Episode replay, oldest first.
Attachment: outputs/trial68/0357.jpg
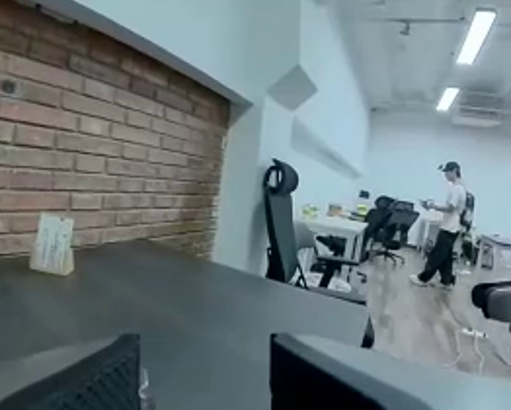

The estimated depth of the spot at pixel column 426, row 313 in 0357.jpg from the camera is 2.60 m.
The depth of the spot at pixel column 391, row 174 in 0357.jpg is 4.64 m.
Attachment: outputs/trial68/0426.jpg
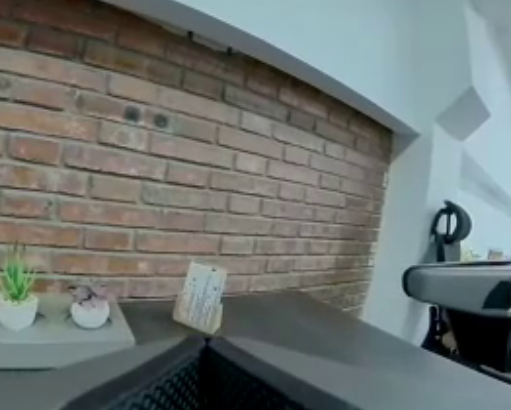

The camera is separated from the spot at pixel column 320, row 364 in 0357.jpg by 0.07 m.
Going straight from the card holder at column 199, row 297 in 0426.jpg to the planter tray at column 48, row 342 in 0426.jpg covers 0.33 m.
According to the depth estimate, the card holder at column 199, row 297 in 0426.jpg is 0.61 m from the camera.
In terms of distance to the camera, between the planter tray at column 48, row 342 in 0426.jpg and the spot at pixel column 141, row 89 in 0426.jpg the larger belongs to the spot at pixel column 141, row 89 in 0426.jpg.
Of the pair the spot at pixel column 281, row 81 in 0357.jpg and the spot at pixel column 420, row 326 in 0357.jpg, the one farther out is the spot at pixel column 420, row 326 in 0357.jpg.
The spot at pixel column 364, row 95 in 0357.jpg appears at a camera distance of 4.42 m.
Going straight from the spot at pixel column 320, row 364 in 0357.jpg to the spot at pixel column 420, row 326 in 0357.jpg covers 2.77 m.
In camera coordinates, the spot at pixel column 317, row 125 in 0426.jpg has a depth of 0.97 m.
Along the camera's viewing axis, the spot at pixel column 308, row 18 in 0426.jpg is 0.73 m out.
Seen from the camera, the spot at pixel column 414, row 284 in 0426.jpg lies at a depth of 0.19 m.
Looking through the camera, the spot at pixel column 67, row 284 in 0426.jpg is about 0.55 m away.
